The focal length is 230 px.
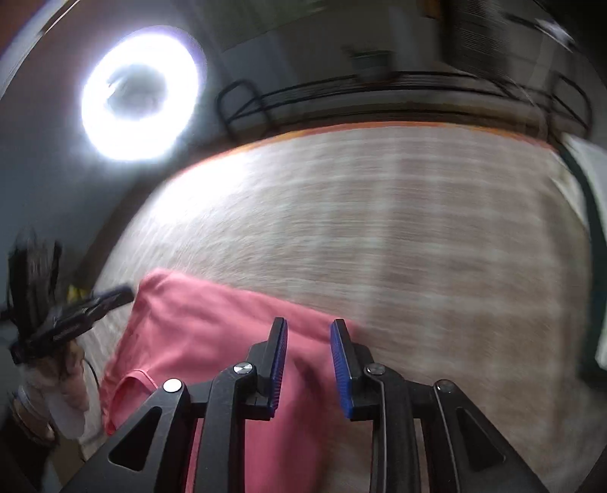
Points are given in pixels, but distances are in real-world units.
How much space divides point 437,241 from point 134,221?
59.6cm

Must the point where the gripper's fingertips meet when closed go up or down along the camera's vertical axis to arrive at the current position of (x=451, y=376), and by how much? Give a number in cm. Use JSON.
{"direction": "down", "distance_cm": 2.8}

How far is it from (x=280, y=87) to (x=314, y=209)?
4.210 ft

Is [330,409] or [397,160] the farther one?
[397,160]

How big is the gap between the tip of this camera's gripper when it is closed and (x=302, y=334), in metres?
0.010

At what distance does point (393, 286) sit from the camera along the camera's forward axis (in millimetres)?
143

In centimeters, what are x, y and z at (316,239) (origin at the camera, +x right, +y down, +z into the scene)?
(0.9, -1.8, 18.4)

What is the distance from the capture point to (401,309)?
134 millimetres

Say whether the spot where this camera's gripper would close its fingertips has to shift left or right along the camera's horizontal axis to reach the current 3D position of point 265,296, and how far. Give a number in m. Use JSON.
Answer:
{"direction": "left", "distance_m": 0.029}

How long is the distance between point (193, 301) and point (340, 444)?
15.7 cm

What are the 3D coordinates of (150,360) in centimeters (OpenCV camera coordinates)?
(-13.9, 8.7, 16.1)

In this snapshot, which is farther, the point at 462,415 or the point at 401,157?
the point at 401,157

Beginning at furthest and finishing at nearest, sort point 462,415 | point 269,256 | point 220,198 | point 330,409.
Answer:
1. point 220,198
2. point 269,256
3. point 330,409
4. point 462,415

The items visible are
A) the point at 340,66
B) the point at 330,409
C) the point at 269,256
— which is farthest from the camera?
the point at 340,66

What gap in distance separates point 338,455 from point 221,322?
120 mm

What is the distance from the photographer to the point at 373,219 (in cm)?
17.5

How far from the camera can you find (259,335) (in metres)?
0.143

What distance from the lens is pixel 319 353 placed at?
0.124 meters

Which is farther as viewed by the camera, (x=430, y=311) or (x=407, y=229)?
(x=407, y=229)

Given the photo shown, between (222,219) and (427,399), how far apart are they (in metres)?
0.249

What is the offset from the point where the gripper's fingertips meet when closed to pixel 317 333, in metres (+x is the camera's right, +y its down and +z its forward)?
(0.006, 0.005, 0.004)

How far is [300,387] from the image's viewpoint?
0.376ft

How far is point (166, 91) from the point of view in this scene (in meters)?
0.299

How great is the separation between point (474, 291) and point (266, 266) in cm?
15.7

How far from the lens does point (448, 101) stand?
0.747m

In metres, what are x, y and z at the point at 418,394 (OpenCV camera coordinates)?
(0.039, 0.046, 0.064)

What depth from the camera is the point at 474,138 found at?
7.49 inches
